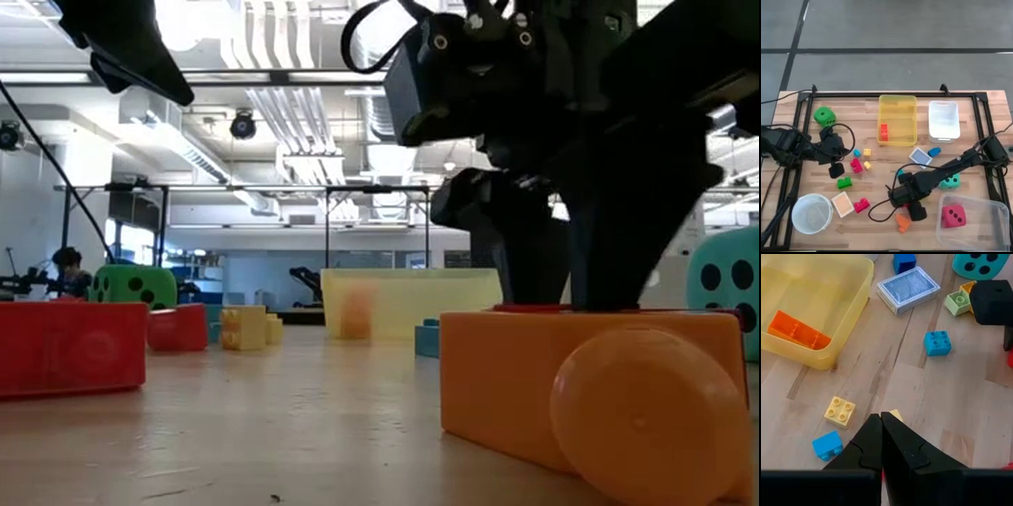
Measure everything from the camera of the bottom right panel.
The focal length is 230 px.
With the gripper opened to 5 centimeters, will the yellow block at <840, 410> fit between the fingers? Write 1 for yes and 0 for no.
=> 1
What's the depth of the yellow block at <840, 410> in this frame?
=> It's 29.5 centimeters away.
